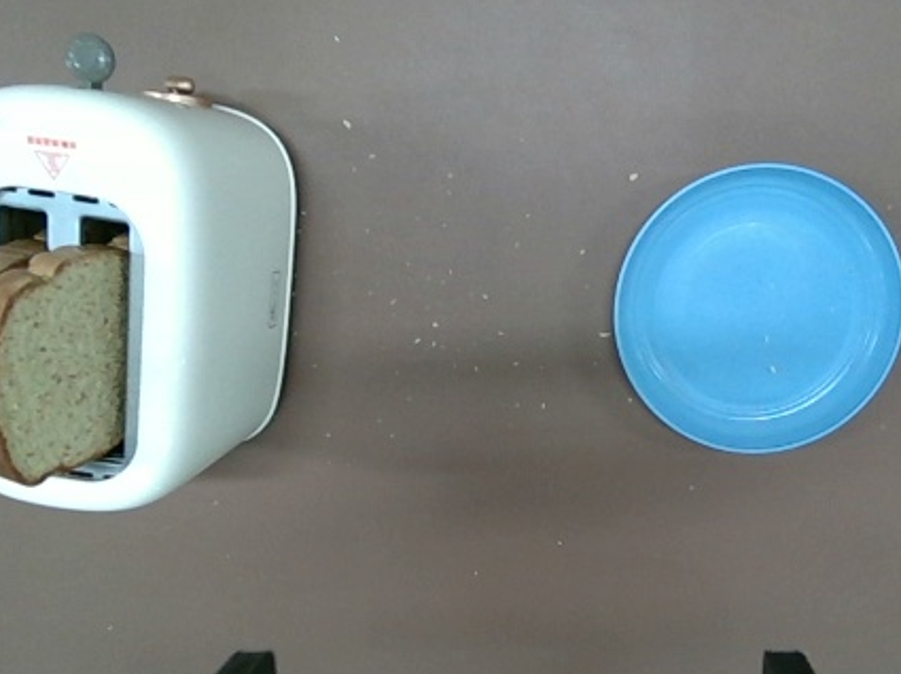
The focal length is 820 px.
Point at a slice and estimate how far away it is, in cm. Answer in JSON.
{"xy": [43, 342], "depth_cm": 37.8}
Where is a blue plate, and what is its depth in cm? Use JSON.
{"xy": [764, 285], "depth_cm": 57.1}
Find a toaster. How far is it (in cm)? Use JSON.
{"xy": [170, 168], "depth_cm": 40.5}
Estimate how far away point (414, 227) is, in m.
0.568
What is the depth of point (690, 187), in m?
0.539
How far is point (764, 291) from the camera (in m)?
0.572
